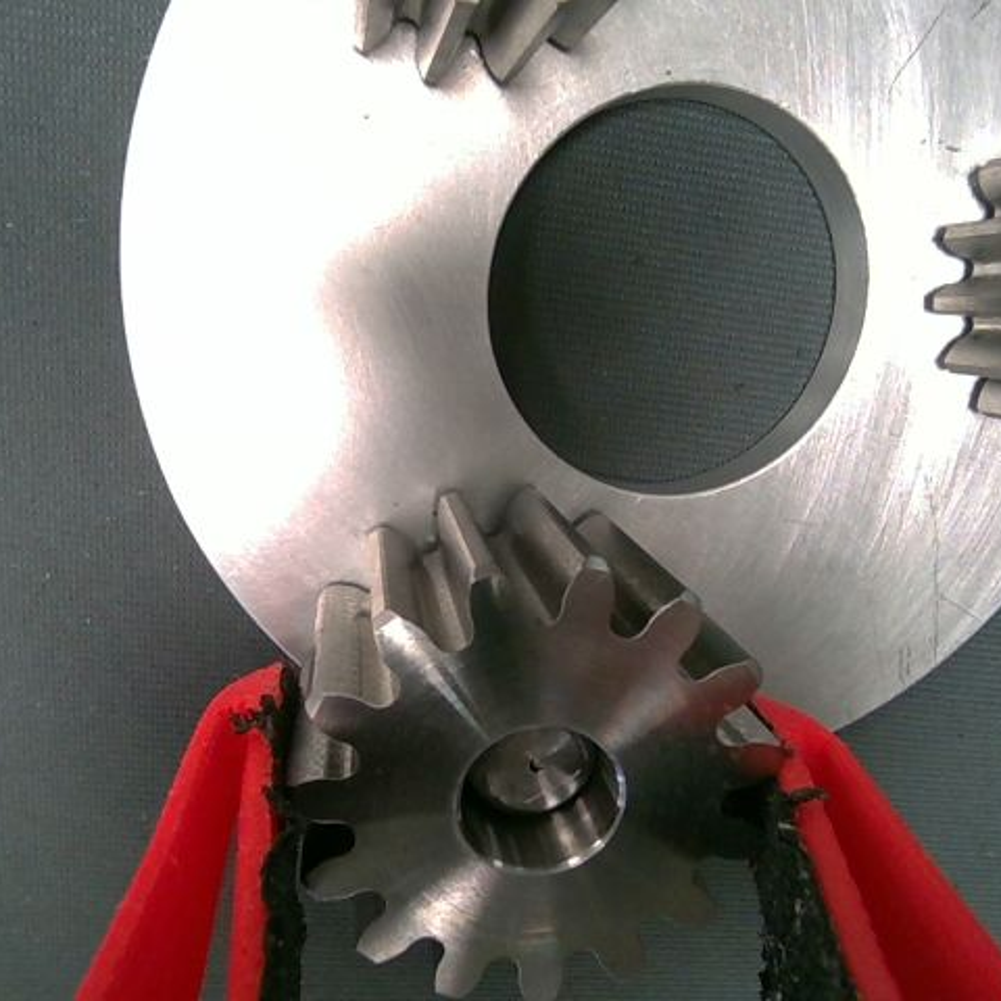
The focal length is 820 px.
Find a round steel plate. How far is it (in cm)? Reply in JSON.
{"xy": [313, 207], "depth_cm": 9.3}
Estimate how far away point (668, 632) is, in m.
0.075
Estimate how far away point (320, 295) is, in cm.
9.6
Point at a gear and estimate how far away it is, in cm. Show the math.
Position in the image: (541, 770)
Opposite edges: (324, 595), (693, 920)
Apparent size = sqrt((693 - 324)^2 + (920 - 595)^2) = 492 px
Physical size: about 5.4 cm
Depth = focal length * physical size / apparent size = 820 * 5.4 / 492 = 9.0 cm
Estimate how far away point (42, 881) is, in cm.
11.8
